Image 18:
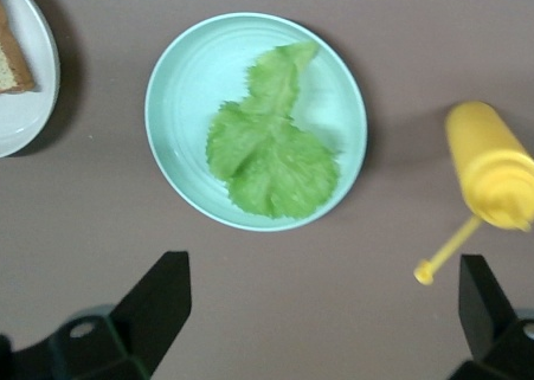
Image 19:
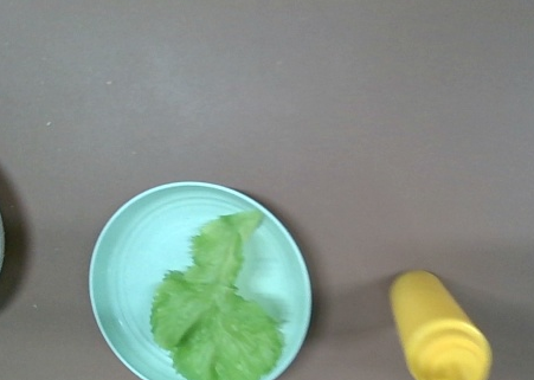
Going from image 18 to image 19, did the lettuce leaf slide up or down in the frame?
down
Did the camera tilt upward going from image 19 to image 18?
no
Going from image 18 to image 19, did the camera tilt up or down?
up
